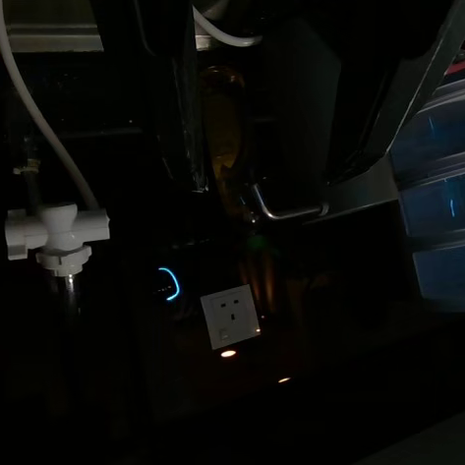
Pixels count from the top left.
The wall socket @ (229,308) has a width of 7.7 cm.
